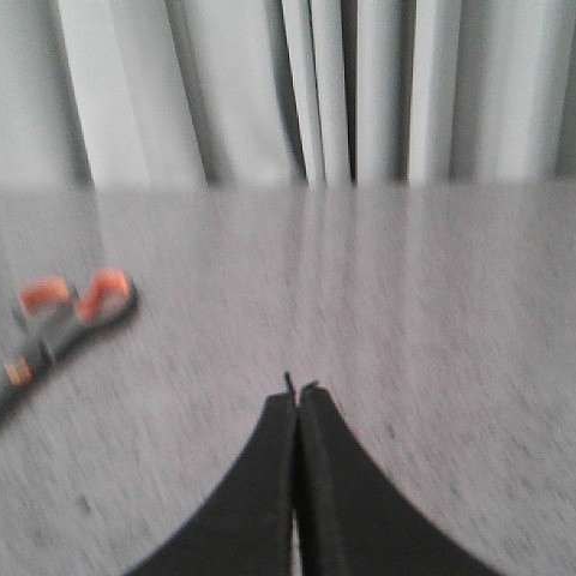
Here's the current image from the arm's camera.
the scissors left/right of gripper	left
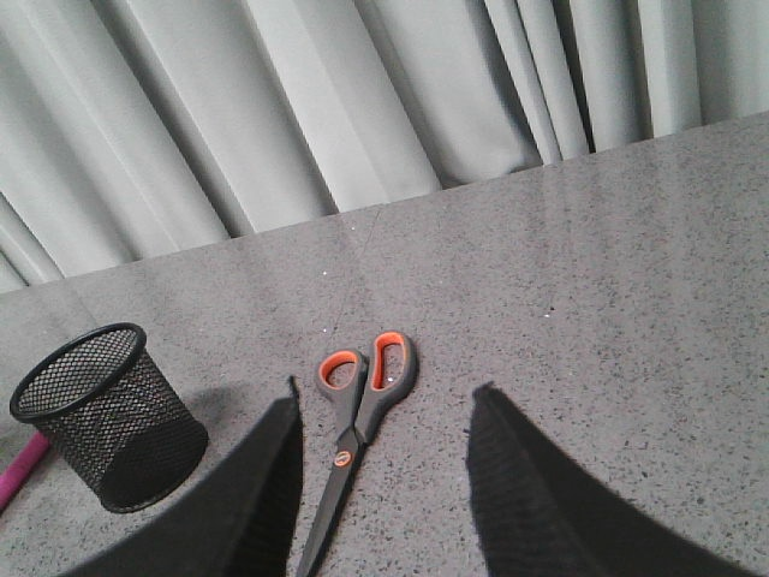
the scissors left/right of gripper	left
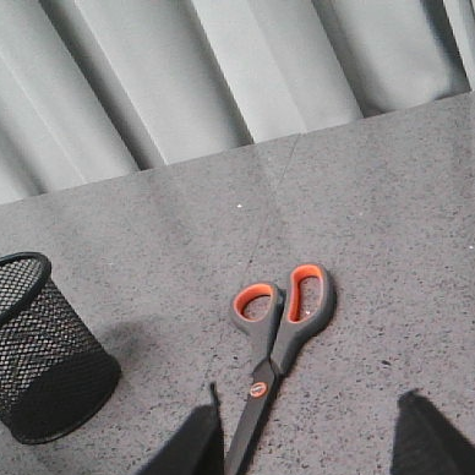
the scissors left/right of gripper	left
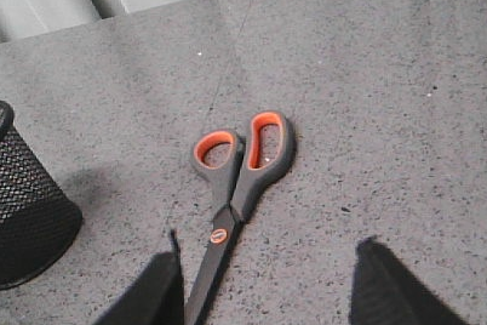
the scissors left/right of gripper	left
